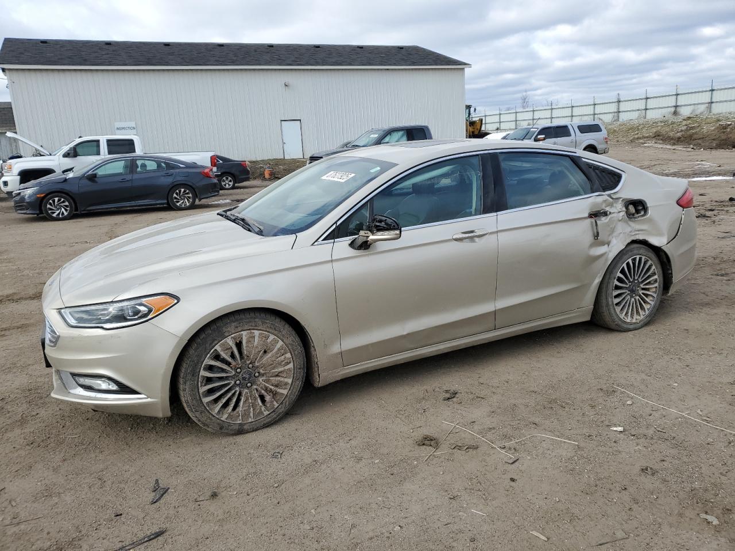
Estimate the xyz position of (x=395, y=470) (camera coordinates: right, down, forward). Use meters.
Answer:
(0.14, 1.01, 2.97)

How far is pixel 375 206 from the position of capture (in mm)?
3693

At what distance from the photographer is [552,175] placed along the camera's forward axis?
14.3ft

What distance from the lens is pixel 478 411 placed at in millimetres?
3537

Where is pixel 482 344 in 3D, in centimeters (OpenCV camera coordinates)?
(92, 56, 464)

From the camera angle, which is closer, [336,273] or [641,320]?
[336,273]

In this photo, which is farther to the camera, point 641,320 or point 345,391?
point 641,320

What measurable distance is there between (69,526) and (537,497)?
2.18m

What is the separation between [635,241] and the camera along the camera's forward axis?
455 centimetres

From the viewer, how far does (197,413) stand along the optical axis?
3240 millimetres

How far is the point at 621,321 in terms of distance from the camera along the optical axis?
15.1 feet

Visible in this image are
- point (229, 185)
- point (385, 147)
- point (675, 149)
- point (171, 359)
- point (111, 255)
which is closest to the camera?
point (171, 359)

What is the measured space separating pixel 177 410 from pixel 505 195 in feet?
8.76

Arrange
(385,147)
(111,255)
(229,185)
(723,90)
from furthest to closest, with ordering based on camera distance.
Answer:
(723,90), (229,185), (385,147), (111,255)

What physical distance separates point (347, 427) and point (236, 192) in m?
17.7

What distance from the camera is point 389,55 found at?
105ft

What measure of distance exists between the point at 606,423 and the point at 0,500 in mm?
3251

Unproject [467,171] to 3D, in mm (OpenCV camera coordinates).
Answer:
(705, -730, 4047)

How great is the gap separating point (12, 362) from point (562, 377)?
13.7 ft

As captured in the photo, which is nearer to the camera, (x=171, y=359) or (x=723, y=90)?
(x=171, y=359)

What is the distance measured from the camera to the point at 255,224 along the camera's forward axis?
398cm

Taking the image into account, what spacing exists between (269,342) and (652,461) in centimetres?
215

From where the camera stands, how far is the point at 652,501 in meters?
2.65
